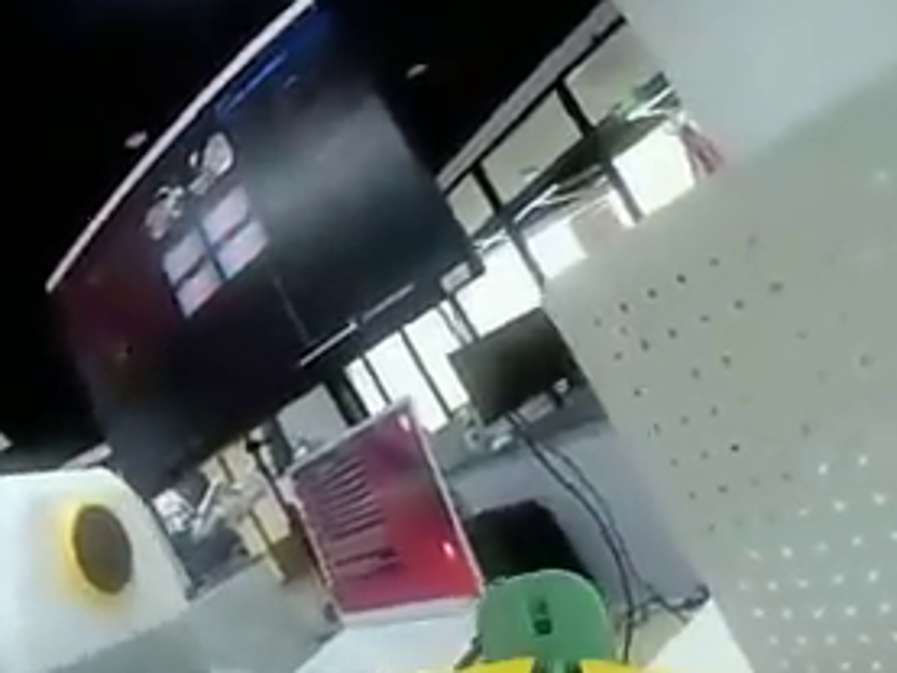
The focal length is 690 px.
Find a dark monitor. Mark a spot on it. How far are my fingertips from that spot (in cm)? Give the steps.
Where the fingertips would meet: at (602, 622), depth: about 12.8 cm
Dark monitor: at (522, 357), depth: about 298.1 cm
Ahead = object depth - fingertip depth = 298.1 - 12.8 = 285.3 cm
Right of the fingertips: about -10.7 cm
Down from the fingertips: about 0.9 cm
Straight-line distance = sqrt(ahead^2 + right^2 + down^2) = sqrt(285.3^2 + (-10.7)^2 + 0.9^2) = 285.5 cm
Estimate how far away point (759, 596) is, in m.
0.43
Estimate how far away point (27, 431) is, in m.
4.69
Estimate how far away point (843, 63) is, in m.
2.36
